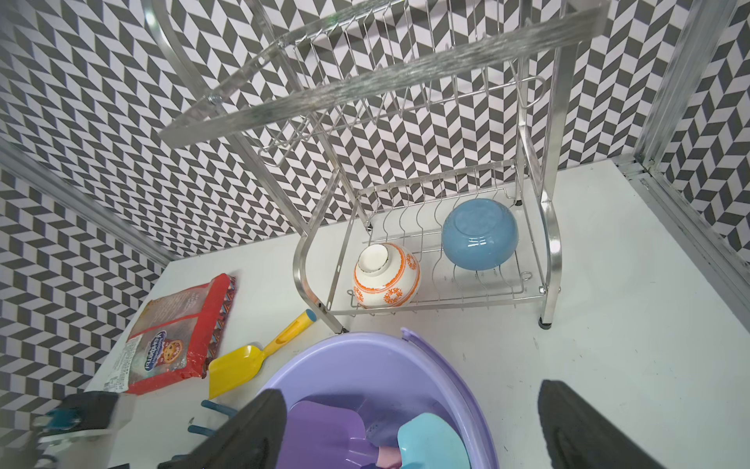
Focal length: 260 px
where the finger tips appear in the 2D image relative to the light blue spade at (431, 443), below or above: Above
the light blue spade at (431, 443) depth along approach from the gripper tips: 7.3 cm
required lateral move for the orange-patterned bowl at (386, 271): Left
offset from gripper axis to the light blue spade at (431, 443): Right by 2.9 cm / down by 16.2 cm
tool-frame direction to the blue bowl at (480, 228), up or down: Down
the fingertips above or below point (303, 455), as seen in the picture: Above
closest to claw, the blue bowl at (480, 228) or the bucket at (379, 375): The bucket
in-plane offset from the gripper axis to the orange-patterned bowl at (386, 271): Left by 1.5 cm / down by 10.4 cm
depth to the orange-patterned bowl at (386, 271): 36.4 cm
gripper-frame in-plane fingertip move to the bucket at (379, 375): Left by 1.9 cm / down by 14.7 cm
